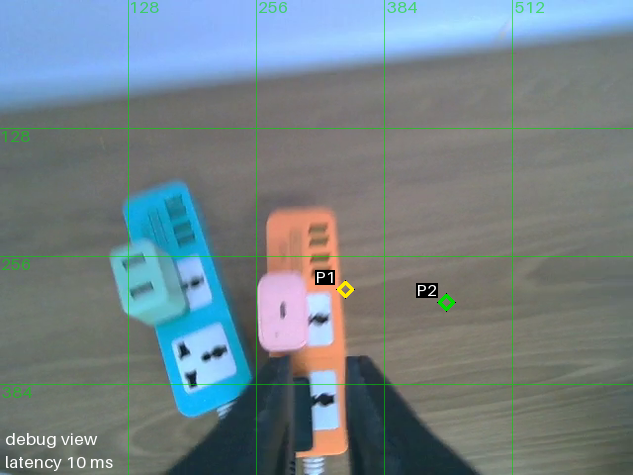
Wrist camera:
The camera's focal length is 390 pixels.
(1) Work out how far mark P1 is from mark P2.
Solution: 7.6 cm.
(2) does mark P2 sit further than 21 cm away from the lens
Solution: Yes.
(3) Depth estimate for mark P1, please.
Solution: 29.1 cm.
